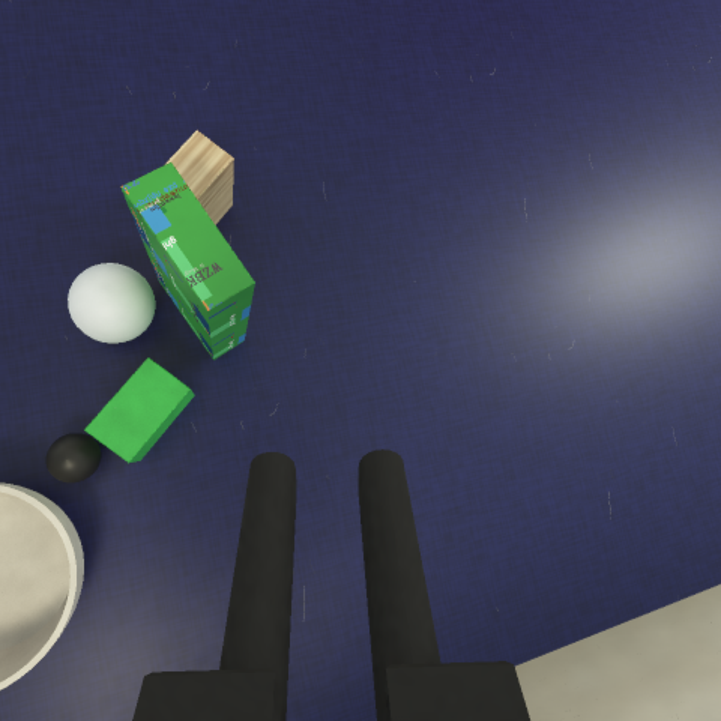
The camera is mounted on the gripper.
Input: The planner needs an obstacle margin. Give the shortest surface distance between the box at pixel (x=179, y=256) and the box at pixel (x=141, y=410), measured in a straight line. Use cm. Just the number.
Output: 3.6
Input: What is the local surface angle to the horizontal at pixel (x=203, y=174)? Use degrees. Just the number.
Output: 1
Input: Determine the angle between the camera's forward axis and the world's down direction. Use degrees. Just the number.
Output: 18
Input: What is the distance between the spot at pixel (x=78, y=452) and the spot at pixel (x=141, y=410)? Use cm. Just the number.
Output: 6.0
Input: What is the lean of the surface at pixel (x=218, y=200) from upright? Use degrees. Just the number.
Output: 0
